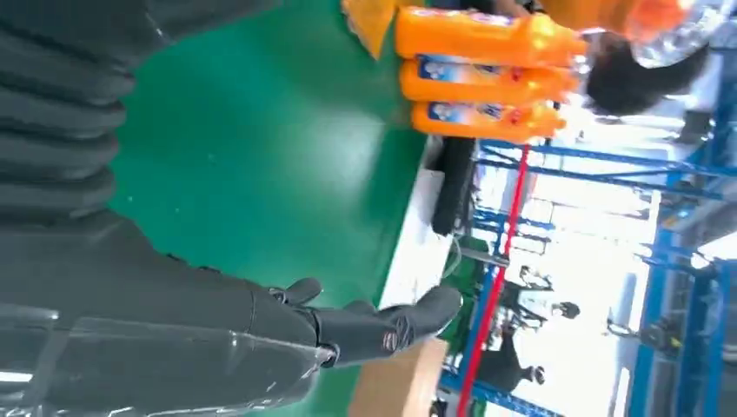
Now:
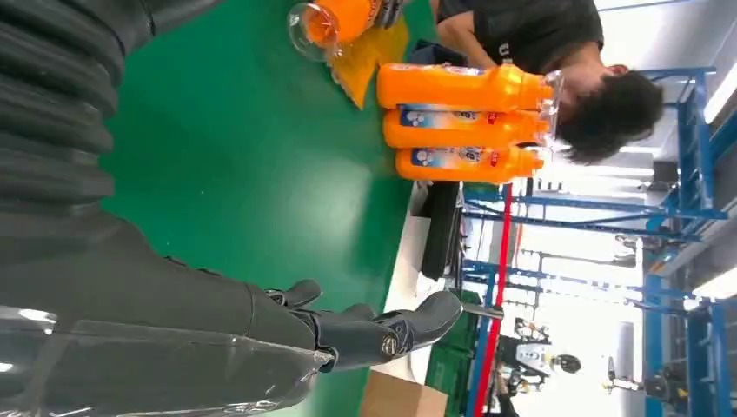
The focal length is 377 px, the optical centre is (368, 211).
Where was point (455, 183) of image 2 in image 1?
[472, 139]
